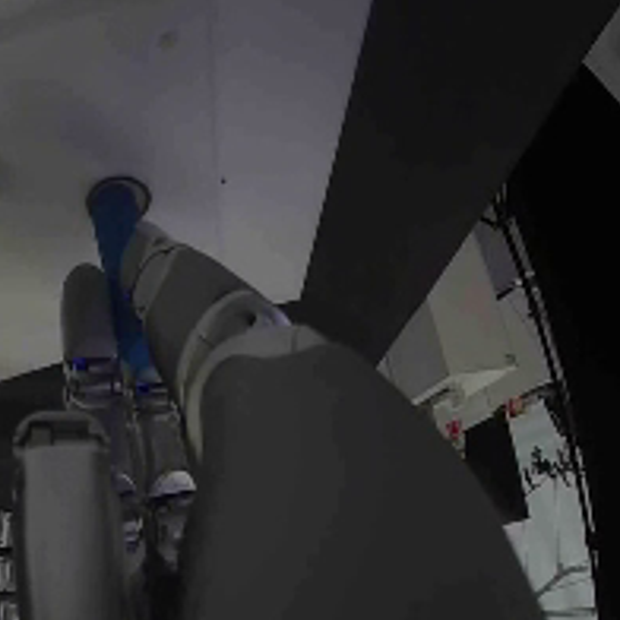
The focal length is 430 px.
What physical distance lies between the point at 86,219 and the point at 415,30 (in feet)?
0.402

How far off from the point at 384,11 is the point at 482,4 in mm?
37

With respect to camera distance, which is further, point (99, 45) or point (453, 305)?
point (453, 305)

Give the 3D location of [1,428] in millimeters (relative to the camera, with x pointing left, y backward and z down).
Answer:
(226, -253, 61)

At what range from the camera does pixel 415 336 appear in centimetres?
153.0

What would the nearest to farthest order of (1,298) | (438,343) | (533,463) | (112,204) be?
1. (112,204)
2. (1,298)
3. (438,343)
4. (533,463)

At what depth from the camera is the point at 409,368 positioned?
1548 millimetres

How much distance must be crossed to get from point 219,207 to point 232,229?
0.74 inches

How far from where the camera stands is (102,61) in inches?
3.86

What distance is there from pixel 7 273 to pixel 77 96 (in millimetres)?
74

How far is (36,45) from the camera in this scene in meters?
0.086

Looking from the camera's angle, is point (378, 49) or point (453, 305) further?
point (453, 305)

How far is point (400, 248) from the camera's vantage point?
0.249 metres

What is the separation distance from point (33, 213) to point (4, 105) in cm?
3.8

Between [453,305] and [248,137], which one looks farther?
[453,305]

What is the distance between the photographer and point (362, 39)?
5.15 inches

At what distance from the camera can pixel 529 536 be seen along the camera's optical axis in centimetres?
316.4

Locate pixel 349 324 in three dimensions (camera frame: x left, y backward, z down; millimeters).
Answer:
(-29, -312, 8)

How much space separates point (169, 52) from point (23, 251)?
0.082m

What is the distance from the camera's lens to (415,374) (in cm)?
153.3

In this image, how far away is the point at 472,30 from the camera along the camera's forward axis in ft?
0.459

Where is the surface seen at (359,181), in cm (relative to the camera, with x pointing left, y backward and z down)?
(-2.2, -18.9, -4.6)

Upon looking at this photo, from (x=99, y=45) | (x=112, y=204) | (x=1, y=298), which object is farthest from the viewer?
(x=1, y=298)
